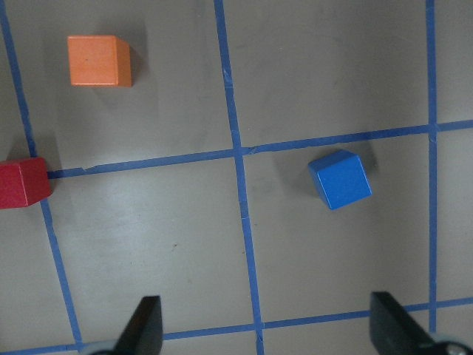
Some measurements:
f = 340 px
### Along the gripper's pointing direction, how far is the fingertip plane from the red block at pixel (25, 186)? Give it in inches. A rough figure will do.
Looks like 9 in.

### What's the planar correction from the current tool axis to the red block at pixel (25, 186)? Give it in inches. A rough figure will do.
Go 10 in left and 1 in up.

